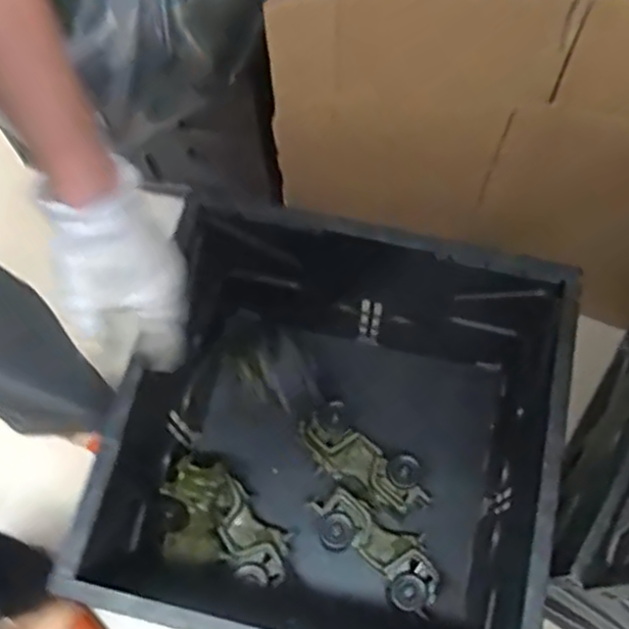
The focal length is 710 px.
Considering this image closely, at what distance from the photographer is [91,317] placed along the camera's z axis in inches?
19.18

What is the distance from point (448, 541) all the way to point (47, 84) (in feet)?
2.462

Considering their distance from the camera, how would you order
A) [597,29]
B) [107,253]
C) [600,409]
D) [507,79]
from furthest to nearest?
[600,409] > [507,79] > [597,29] > [107,253]

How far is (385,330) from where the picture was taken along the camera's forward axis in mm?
1016

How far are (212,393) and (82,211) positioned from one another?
57.8 centimetres

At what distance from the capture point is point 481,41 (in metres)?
0.610

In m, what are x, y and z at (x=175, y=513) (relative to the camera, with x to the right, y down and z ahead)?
(-0.158, 0.225, 0.806)

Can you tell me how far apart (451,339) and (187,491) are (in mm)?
417

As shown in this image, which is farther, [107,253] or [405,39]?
[405,39]

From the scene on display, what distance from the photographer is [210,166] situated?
110.4 cm

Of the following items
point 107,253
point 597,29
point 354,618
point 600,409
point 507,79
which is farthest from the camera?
point 600,409

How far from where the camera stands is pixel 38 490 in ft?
3.328

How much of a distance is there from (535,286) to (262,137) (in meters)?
0.400

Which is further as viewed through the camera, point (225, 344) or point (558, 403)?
point (225, 344)

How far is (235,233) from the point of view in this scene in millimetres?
831

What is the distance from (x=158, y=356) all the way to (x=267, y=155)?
1.585 feet

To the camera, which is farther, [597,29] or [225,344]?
[225,344]

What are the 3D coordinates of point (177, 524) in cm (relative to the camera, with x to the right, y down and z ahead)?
(-15.5, 23.7, 80.3)

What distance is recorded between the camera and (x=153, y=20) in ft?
2.208

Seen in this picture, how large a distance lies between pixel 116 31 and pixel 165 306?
307mm

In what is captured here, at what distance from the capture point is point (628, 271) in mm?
841

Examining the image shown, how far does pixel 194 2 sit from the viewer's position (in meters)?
0.678

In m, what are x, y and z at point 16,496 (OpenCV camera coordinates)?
(-0.415, 0.255, 0.998)
